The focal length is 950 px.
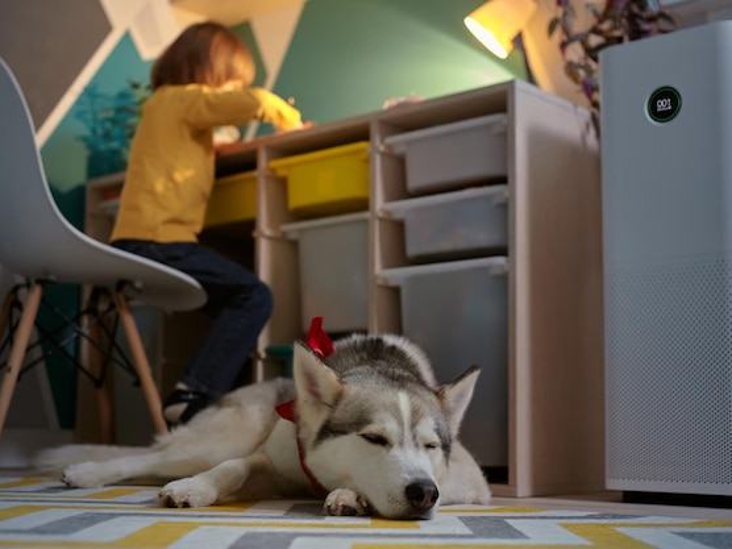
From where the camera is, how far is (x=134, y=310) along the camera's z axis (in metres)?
3.44

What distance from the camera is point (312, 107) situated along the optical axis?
152 inches

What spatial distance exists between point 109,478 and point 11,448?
4.46 feet

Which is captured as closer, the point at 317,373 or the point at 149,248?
the point at 317,373

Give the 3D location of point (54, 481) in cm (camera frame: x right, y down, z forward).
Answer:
(-74, 49, 225)

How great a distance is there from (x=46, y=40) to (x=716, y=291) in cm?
251

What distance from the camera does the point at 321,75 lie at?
3829 millimetres

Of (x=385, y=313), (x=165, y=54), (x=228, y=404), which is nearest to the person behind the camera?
(x=228, y=404)

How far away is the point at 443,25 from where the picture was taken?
333 cm

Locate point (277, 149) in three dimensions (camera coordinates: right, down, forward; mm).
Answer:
(-284, -399, 3028)

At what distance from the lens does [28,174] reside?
2.34 m

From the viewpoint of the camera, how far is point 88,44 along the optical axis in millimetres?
3582

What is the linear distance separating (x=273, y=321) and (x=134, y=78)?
135 centimetres

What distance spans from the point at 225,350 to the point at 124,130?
132 centimetres

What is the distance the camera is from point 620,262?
2164 mm

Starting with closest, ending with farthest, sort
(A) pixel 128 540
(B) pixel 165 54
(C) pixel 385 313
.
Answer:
(A) pixel 128 540
(C) pixel 385 313
(B) pixel 165 54

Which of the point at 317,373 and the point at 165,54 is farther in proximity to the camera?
the point at 165,54

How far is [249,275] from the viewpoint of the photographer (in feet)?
9.39

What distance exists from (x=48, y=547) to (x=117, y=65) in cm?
288

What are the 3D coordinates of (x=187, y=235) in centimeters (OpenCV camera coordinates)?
(-55, -12, 294)

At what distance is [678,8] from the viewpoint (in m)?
2.71

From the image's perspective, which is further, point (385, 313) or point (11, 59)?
point (11, 59)

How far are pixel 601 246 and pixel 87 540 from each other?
1803 millimetres
